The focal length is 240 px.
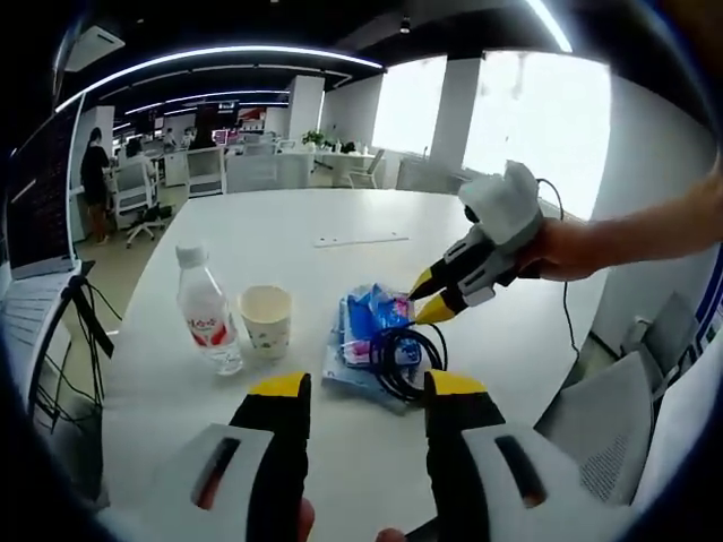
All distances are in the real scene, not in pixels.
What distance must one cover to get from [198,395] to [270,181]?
1.104 metres

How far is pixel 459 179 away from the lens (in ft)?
7.219

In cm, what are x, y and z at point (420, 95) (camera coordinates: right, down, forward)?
(96.1, -293.9, 313.3)

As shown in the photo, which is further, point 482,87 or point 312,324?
point 482,87

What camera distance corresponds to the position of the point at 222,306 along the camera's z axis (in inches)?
8.45

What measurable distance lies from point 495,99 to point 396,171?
2177 millimetres

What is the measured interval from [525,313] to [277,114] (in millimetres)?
7392

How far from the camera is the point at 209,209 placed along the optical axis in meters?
0.754

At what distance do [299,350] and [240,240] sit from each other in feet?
1.312

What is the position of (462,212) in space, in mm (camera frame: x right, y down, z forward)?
(544, -320, 1192)

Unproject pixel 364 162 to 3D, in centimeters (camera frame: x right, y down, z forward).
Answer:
(4.6, -174.2, 357.1)

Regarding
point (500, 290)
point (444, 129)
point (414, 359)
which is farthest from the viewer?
point (444, 129)

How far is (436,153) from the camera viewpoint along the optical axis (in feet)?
9.967

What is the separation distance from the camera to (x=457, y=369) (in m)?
0.318

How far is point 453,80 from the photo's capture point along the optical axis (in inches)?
93.36

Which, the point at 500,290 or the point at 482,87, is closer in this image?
the point at 500,290

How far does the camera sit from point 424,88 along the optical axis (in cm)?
301.1

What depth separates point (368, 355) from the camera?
0.295 meters

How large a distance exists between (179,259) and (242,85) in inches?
280.41

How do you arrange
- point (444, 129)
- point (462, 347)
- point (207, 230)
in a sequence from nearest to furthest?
point (462, 347)
point (207, 230)
point (444, 129)

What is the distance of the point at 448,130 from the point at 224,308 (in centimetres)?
347.2

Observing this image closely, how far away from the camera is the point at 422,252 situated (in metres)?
0.653
